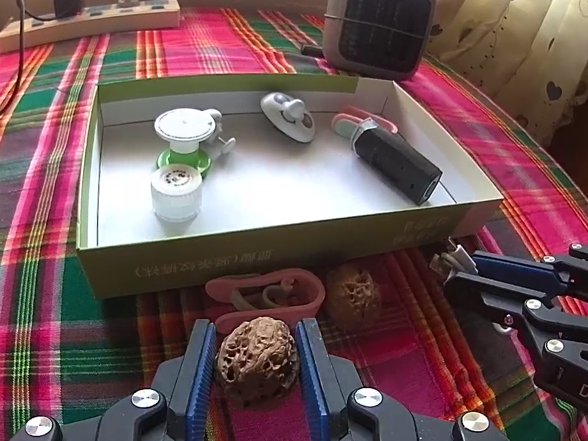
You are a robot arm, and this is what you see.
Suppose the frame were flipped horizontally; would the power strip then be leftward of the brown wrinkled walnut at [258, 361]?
no
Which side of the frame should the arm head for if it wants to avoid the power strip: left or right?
right
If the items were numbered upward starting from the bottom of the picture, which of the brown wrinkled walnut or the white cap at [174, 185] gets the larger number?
the white cap
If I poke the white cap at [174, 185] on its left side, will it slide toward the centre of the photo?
yes
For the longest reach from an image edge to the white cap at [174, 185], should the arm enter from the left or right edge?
right
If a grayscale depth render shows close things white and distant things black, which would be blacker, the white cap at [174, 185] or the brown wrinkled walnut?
the white cap
